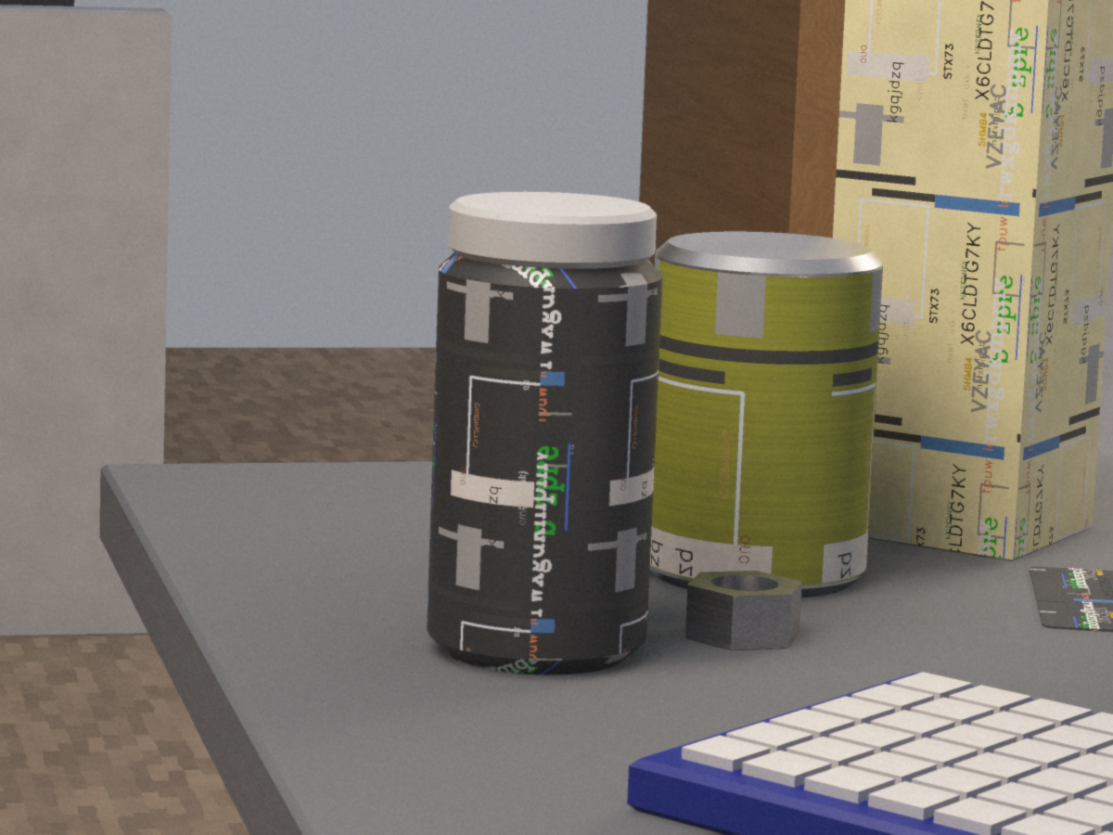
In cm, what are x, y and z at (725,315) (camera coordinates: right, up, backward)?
(5.4, 3.2, -111.8)

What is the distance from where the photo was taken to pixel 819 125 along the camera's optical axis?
4.124m

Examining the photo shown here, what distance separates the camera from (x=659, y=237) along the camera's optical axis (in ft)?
15.402

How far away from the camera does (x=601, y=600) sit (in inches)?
40.34

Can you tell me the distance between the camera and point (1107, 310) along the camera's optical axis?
420.2 cm

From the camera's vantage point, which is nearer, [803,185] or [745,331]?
[745,331]

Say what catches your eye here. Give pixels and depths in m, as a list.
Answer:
- nut [743, 610]: 1.065 m

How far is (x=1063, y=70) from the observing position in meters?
1.188

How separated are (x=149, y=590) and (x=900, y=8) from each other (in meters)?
0.319

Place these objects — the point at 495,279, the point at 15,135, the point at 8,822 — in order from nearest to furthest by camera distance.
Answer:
the point at 495,279 → the point at 8,822 → the point at 15,135

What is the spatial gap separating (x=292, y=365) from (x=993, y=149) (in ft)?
13.876

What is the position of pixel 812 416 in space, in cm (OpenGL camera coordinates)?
(8.1, 0.0, -112.3)

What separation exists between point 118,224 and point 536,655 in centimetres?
263.6

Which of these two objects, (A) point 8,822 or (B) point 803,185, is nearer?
(A) point 8,822

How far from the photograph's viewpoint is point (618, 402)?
1016 millimetres

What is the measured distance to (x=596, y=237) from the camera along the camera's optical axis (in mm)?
1005

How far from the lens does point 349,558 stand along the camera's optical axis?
3.840ft

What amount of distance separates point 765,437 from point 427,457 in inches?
141.29
